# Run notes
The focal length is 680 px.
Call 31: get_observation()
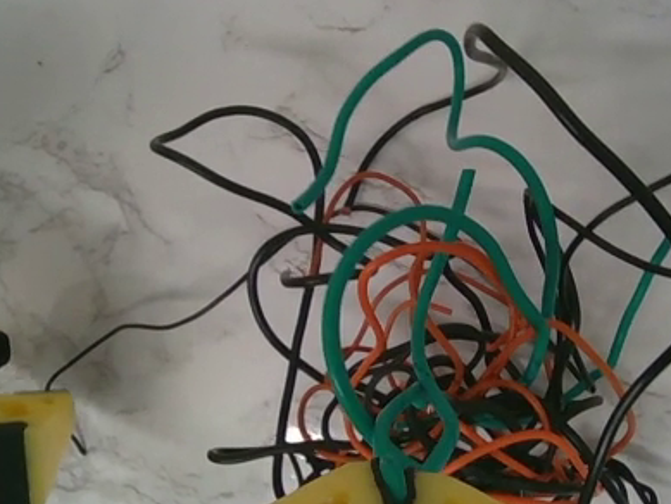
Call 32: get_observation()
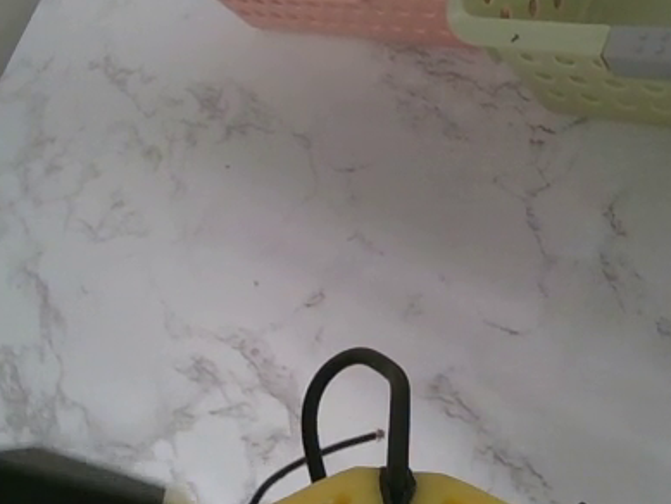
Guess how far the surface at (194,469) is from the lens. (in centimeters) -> 36.1 cm.
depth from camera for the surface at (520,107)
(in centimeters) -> 31.1 cm.
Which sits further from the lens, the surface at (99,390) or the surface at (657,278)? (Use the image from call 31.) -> The surface at (99,390).
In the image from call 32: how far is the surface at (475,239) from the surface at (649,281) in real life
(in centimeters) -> 7.9 cm.
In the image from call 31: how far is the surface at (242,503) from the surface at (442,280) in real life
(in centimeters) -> 11.6 cm.
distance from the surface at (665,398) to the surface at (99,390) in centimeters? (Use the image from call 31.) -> 21.7 cm.
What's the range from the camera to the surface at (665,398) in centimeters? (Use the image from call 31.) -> 18.2 cm.
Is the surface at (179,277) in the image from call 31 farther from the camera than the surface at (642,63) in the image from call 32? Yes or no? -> Yes.
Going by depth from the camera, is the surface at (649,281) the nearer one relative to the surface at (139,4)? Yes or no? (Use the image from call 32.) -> Yes.
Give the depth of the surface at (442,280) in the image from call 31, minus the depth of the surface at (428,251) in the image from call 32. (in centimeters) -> -10.5 cm.
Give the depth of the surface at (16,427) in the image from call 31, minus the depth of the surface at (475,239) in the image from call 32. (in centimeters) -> -8.2 cm.
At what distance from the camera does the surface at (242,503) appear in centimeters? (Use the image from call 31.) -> 25.5 cm.
